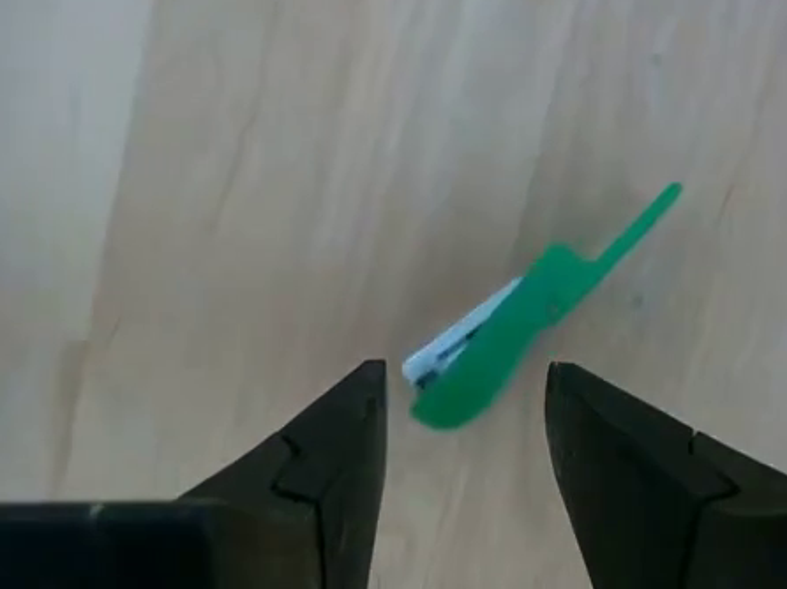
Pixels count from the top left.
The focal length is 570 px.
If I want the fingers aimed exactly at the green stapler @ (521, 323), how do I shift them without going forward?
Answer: right 0.014 m / up 0.003 m
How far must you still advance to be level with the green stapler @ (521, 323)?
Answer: 0.019 m
